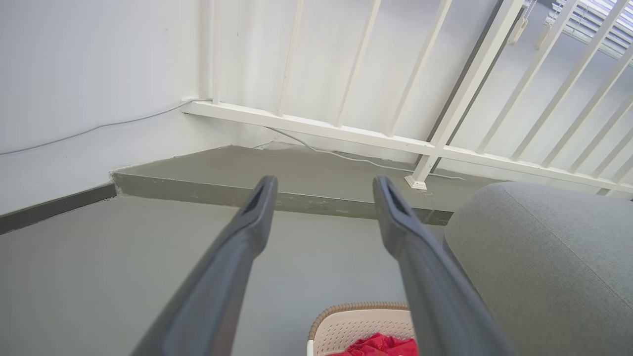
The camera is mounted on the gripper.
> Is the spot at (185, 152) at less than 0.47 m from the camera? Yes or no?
No
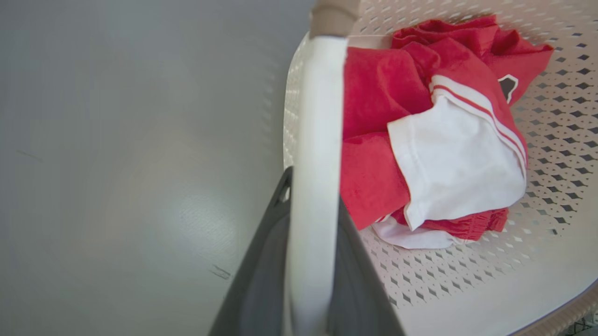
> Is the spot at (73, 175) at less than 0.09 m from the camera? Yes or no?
No
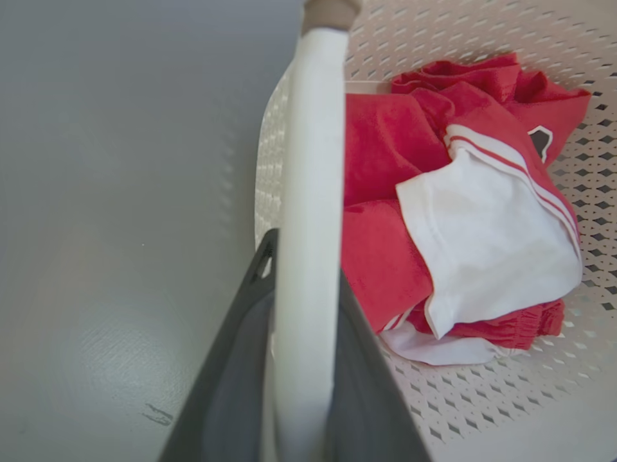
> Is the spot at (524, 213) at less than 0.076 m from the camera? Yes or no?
No
